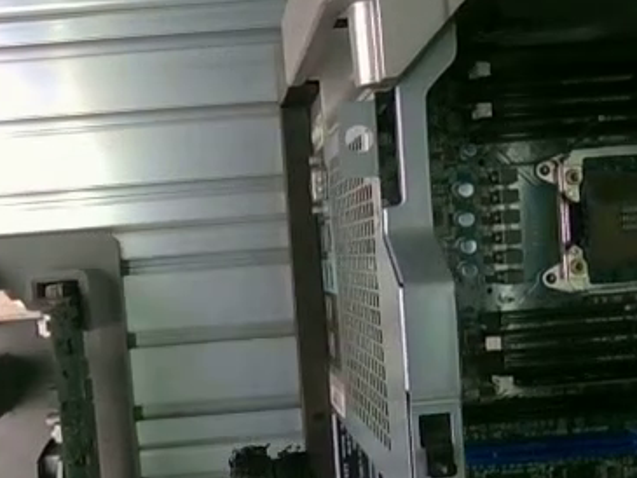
The distance between the lens and pixel (131, 293) is 362mm.
The distance between the lens and the gpu at (74, 409) is 291mm.
The distance between the lens and pixel (246, 358) is 368mm.
The distance between the lens and pixel (351, 119) is 225mm.
The distance between the lens and pixel (383, 157) is 227mm.
The distance between the lens and pixel (372, 449) is 266mm.
Relative to the camera, pixel (229, 28) sits at a depth of 370mm.
From where the picture was taken, pixel (35, 431) is about 348mm away.
